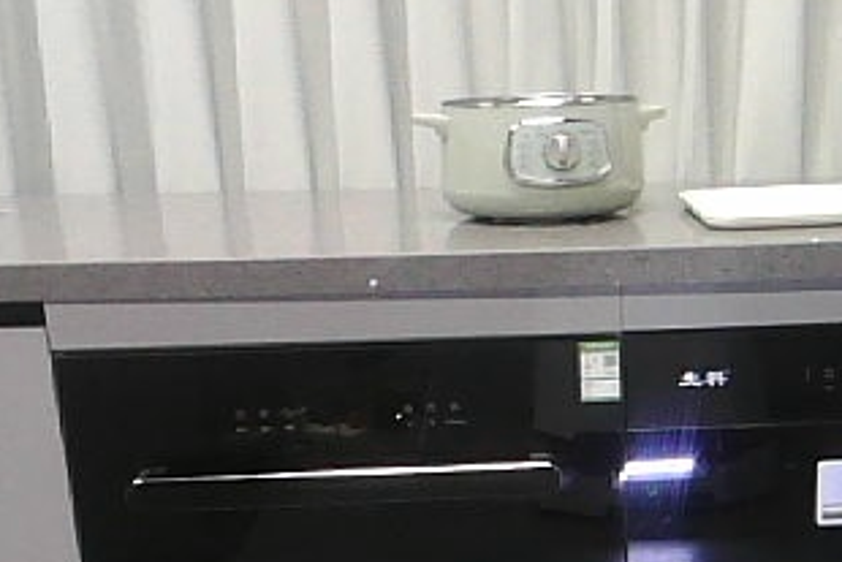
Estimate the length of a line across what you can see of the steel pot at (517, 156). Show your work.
True size ≈ 23.4 cm
Endpoints: (444, 156), (642, 156)
Size in the image = 642 − 444 = 198 px
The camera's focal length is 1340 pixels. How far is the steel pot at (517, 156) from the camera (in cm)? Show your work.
Distance from the camera = focal length × true size ÷ size in the image = 1340 × 23.4 ÷ 198 = 158.4 cm
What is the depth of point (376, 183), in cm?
202.0
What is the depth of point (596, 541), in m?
1.45
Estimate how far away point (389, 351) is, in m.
1.37
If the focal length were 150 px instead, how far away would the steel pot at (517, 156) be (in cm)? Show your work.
Distance from the camera = focal length × true size ÷ size in the image = 150 × 23.4 ÷ 198 = 17.7 cm
